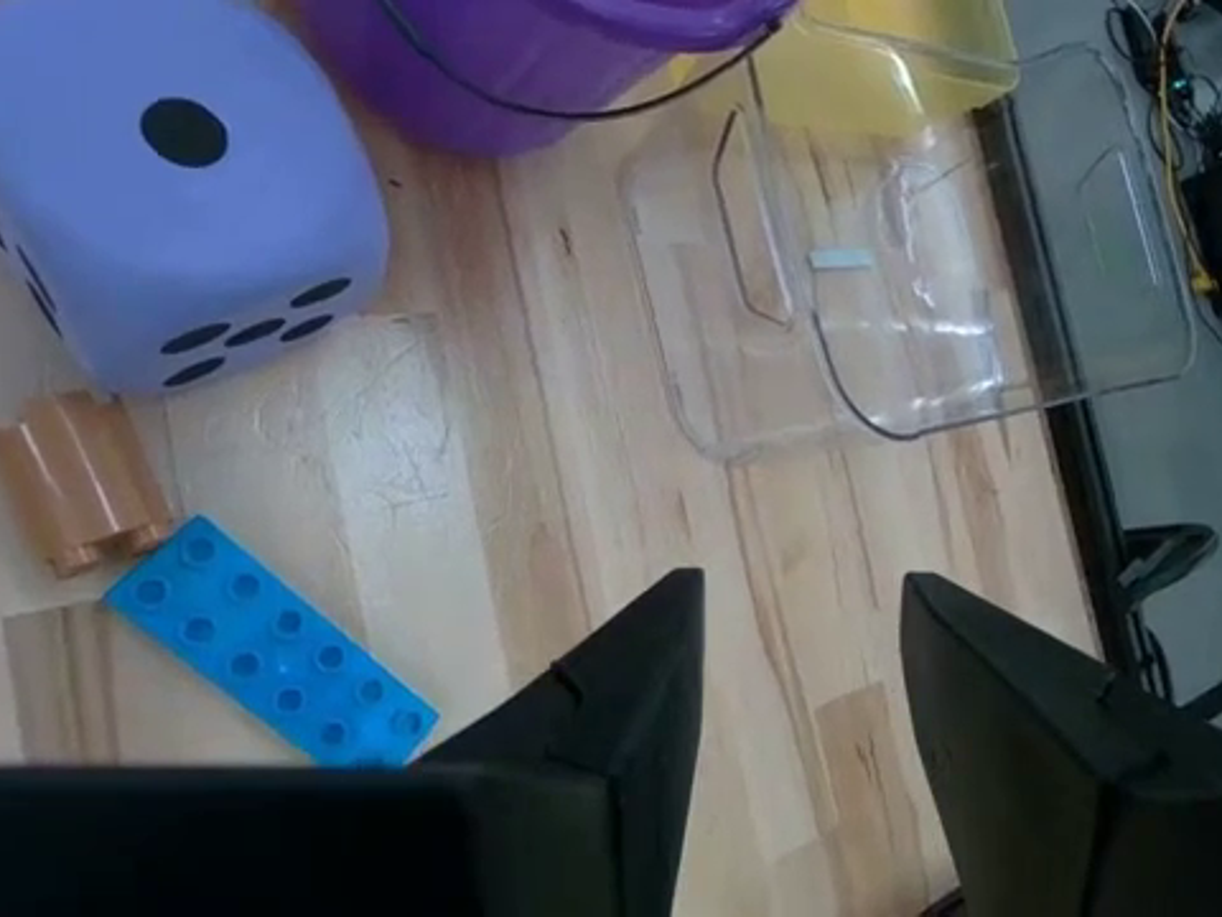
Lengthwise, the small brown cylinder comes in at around 4.5cm.
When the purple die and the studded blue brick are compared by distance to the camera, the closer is the purple die.
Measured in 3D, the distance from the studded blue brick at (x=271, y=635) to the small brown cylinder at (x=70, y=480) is 6.7cm.
